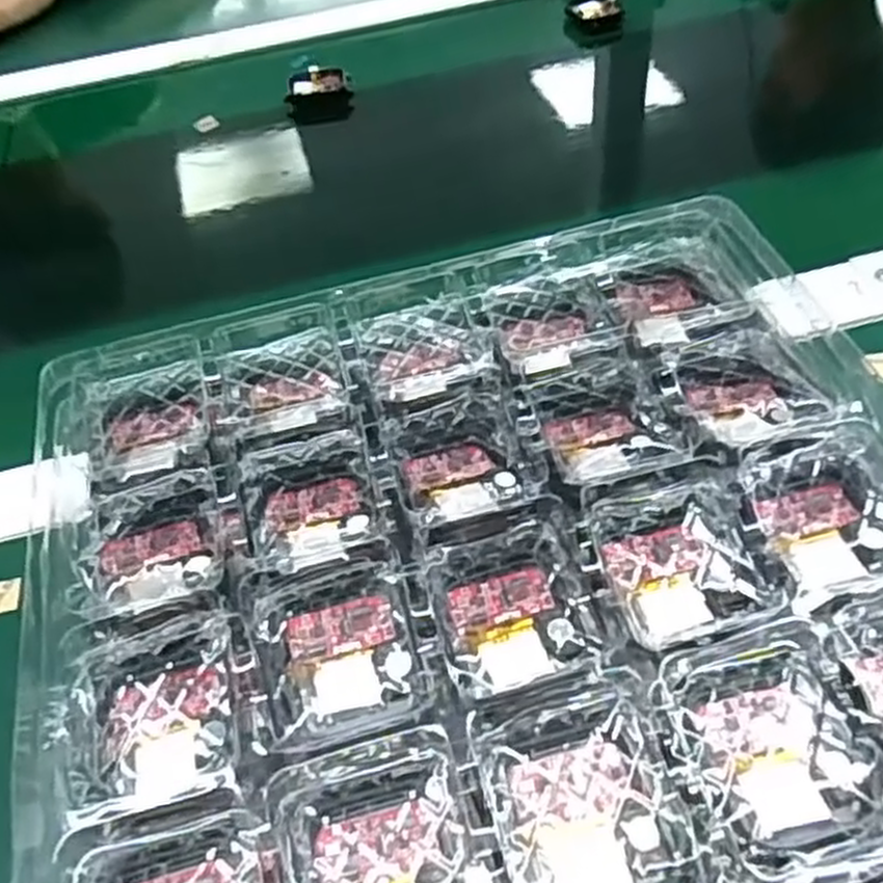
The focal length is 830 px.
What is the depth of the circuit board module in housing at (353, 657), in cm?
23.2
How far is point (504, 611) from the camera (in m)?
0.227
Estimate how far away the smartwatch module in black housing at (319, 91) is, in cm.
61.9
